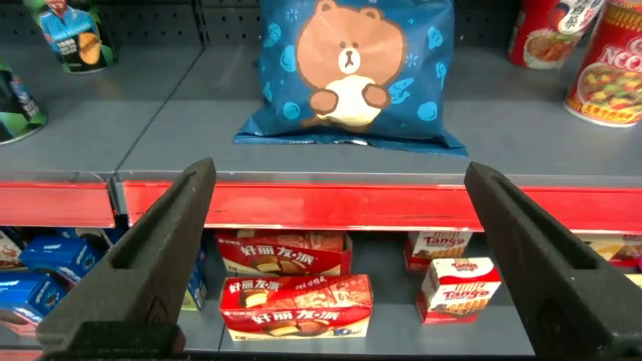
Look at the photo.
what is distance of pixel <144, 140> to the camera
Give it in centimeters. 31.9
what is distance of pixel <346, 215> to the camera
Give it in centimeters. 28.3
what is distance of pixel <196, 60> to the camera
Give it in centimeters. 46.1
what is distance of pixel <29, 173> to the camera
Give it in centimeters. 28.4
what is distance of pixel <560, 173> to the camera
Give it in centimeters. 27.5
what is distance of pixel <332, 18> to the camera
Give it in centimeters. 26.5
